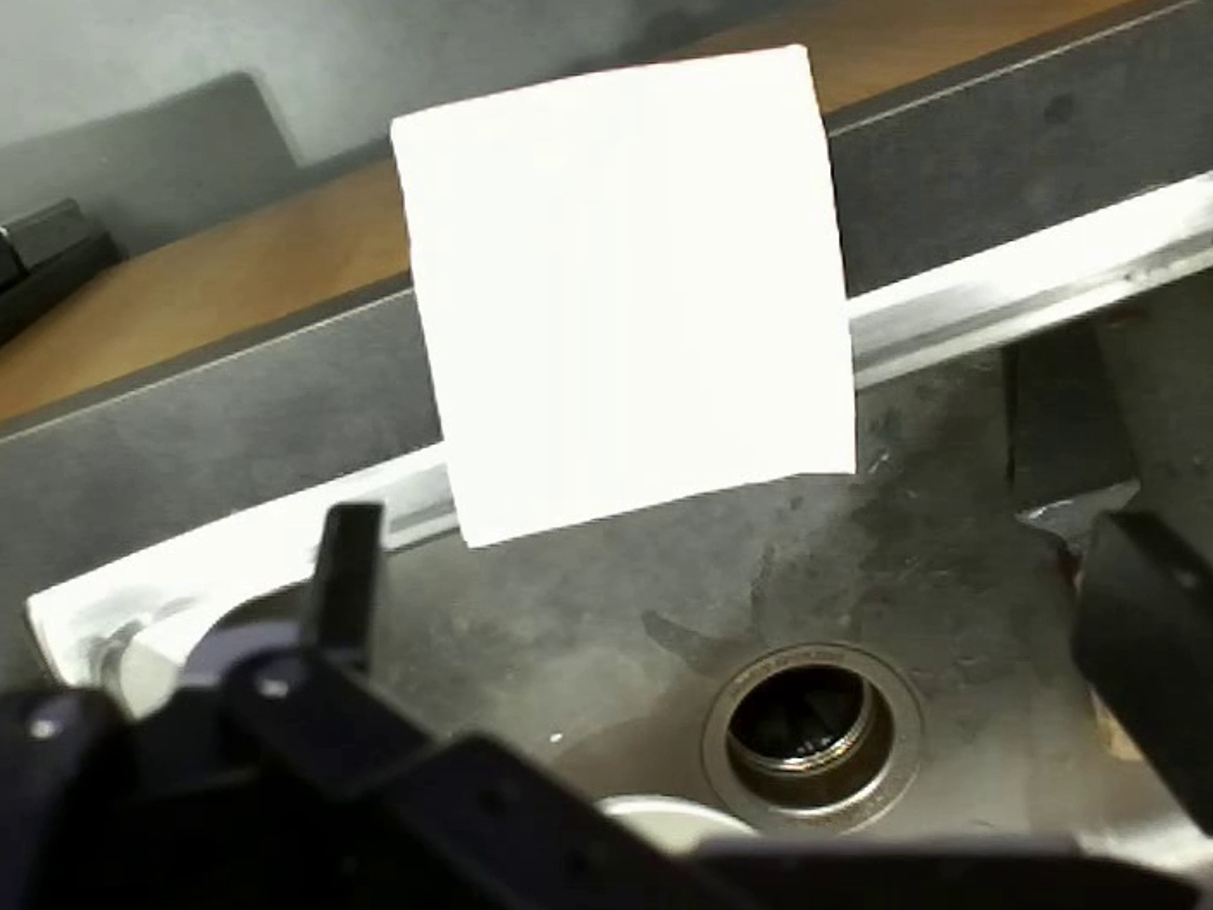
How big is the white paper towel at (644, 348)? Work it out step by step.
Real size ≈ 15.0 cm
Endpoints: (594, 74), (673, 499)
Size in the image = √((673 − 594)² + (499 − 74)²) = 432 px
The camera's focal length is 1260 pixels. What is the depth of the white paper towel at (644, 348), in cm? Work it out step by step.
Distance from the camera = focal length × real size ÷ size in the image = 1260 × 15.0 ÷ 432 = 43.8 cm
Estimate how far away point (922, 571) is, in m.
0.617
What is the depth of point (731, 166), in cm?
42.0
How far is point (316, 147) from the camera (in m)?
1.224
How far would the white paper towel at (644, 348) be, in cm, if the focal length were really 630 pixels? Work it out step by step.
Distance from the camera = focal length × real size ÷ size in the image = 630 × 15.0 ÷ 432 = 21.9 cm
